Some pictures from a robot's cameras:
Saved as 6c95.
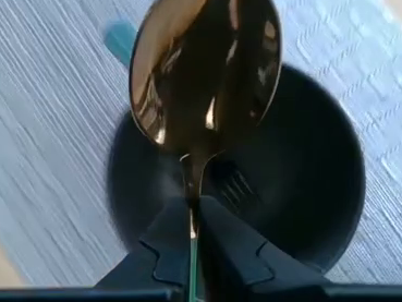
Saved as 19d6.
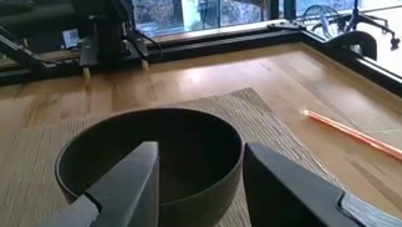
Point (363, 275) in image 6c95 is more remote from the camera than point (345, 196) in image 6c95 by 2.8 inches.
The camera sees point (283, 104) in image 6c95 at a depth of 9.3 inches.
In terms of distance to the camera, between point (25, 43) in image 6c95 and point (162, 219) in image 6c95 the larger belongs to point (25, 43) in image 6c95.
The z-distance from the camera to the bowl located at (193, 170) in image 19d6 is 14.8 inches.
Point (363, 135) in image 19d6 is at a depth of 18.4 inches.
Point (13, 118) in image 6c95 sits 11.1 inches from the camera.
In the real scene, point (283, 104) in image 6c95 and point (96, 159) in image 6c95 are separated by 5.9 inches, point to point.
